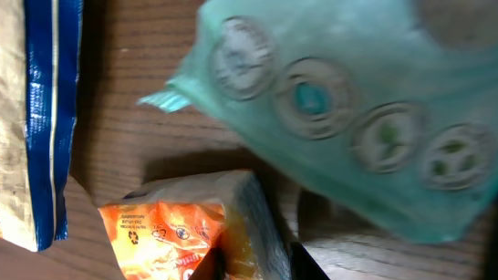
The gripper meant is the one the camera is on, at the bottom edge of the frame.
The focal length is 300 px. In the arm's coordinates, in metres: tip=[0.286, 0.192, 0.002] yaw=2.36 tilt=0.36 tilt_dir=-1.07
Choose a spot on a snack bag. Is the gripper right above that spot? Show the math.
Snack bag: pixel (187, 214)
Going straight down, the gripper lands at: (247, 271)
Error right in the picture ≈ -0.016 m
Error up in the picture ≈ 0.022 m
Picture right, in the arm's axes = (cos(yaw), sin(yaw)) = (cos(2.36), sin(2.36)) = (-0.710, 0.704)
Picture up, in the arm's axes = (-sin(yaw), cos(yaw)) = (-0.704, -0.710)
Move = error right × picture right + error up × picture up = -0.016 × (-0.710, 0.704) + 0.022 × (-0.704, -0.710) = (-0.004, -0.027) m
Goal = tip + move = (0.286, 0.192) + (-0.004, -0.027) = (0.282, 0.165) m
Length of the move = √((-0.004)² + (-0.027)²) = 0.027 m
Lined up (within 0.02 m)? 0.027 ≥ 0.02, so no
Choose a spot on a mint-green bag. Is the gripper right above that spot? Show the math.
Mint-green bag: pixel (385, 105)
Going straight down, the gripper lands at: (247, 271)
Error right in the picture ≈ 0.032 m
Error up in the picture ≈ 0.057 m
Picture right, in the arm's axes = (cos(yaw), sin(yaw)) = (cos(2.36), sin(2.36)) = (-0.710, 0.704)
Picture up, in the arm's axes = (-sin(yaw), cos(yaw)) = (-0.704, -0.710)
Move = error right × picture right + error up × picture up = 0.032 × (-0.710, 0.704) + 0.057 × (-0.704, -0.710) = (-0.063, -0.018) m
Goal = tip + move = (0.286, 0.192) + (-0.063, -0.018) = (0.223, 0.174) m
Length of the move = √((-0.063)² + (-0.018)²) = 0.066 m
Lined up (within 0.02 m)? 0.066 ≥ 0.02, so no
